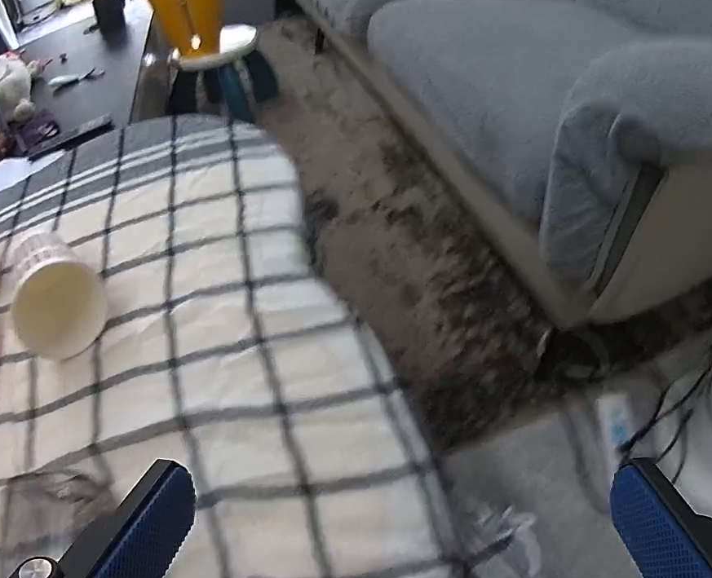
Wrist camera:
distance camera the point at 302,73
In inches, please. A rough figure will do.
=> Close to 64 inches.
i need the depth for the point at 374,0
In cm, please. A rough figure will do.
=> Roughly 106 centimetres.
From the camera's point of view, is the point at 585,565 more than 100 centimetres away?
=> No
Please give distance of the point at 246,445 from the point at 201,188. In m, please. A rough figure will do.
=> It comes to 0.24 metres.
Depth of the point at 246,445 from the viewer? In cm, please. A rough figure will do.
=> About 27 centimetres.
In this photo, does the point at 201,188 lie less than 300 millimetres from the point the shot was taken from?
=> No
